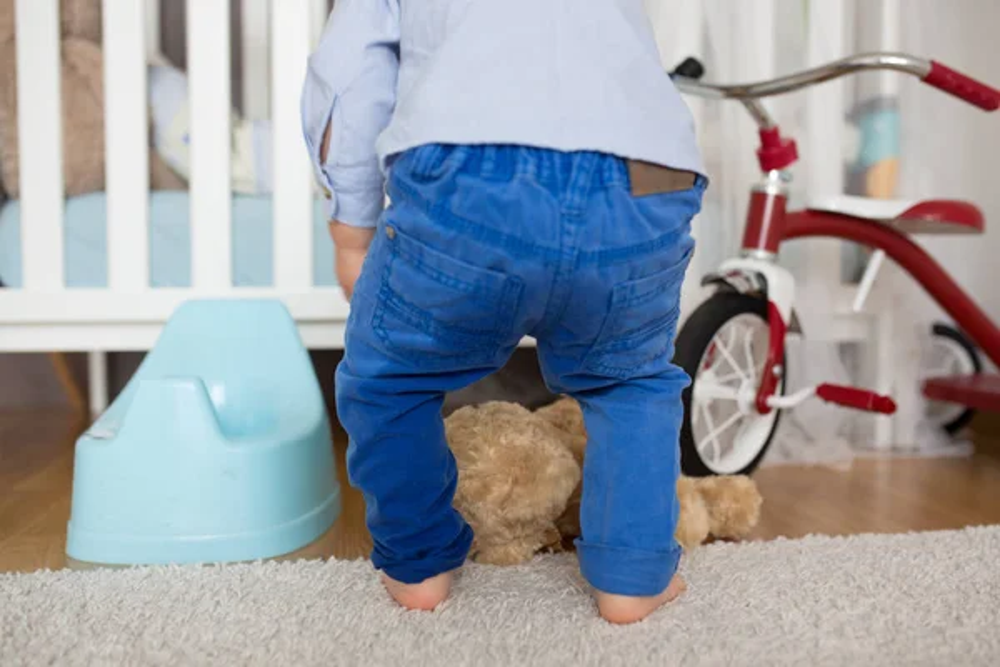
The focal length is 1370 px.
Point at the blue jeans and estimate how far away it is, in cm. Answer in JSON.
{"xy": [474, 319], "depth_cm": 111.4}
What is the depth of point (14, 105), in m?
1.823
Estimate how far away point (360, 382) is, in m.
1.160
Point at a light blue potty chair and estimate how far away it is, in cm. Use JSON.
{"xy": [207, 446], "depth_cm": 135.5}
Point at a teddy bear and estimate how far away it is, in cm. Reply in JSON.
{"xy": [549, 484], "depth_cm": 133.8}
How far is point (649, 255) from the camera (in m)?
1.122
